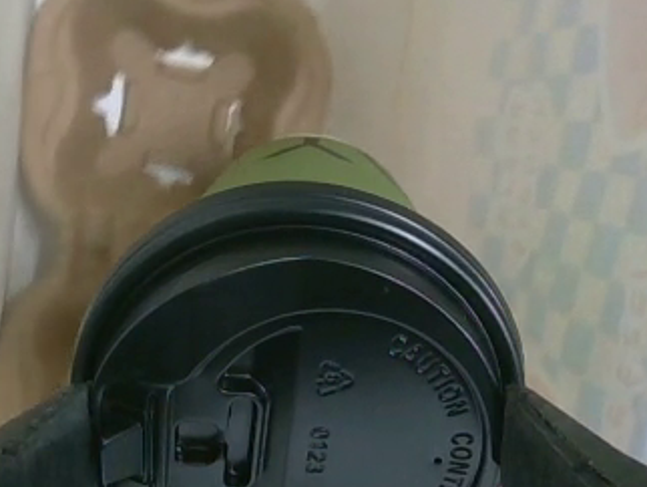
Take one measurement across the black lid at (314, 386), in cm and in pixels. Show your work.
True size ≈ 7.7 cm
Endpoints: (101, 441), (516, 336)
Size in pixels = sqrt((516 - 101)^2 + (441 - 336)^2) = 428 px
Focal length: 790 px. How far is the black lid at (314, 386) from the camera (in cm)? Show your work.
Depth = focal length * true size / size in pixels = 790 * 7.7 / 428 = 14.2 cm
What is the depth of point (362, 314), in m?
0.133
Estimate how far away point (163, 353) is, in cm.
13.3
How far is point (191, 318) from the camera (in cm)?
13.1
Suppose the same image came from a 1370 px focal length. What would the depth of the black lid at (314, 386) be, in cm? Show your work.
Depth = focal length * true size / size in pixels = 1370 * 7.7 / 428 = 24.6 cm
